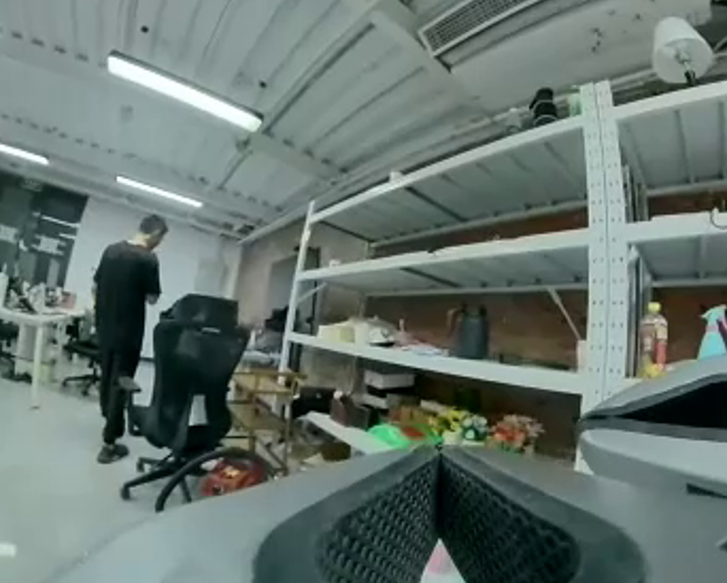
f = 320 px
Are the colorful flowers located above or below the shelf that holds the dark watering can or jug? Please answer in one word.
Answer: Below
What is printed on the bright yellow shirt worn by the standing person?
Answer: The standing person's shirt is black rather than bright yellow.
Compute the depth of the vacuum at (239, 473) in camera coordinates. (Unit: feet) Tell me briefly.
Answer: 4ft, roughly.
Is the spot at pixel (309, 15) at less than 2ft from the camera? Yes or no?
Answer: No.
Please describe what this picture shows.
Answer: The picture shows a bright indoor workspace with white metal shelving holding assorted items, a black office chair, a person standing near desks on the left, and the gripper's dark textured fingers in the foreground.
The spot at pixel (619, 260) — depth? (Unit: feet) Tell me briefly.
Answer: Maybe 2ft.
